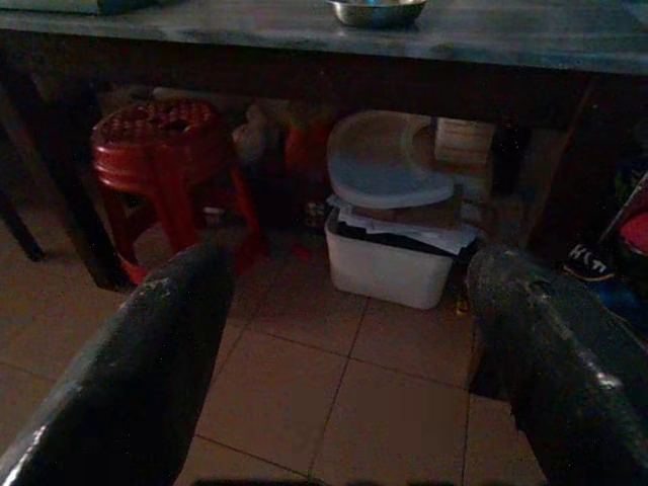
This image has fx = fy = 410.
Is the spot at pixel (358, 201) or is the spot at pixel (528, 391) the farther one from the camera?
the spot at pixel (358, 201)

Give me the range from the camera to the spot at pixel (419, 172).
97.6cm

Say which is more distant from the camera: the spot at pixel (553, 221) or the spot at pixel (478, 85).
the spot at pixel (553, 221)

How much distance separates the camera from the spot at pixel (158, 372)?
6.2cm

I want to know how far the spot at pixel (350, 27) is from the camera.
48.8cm

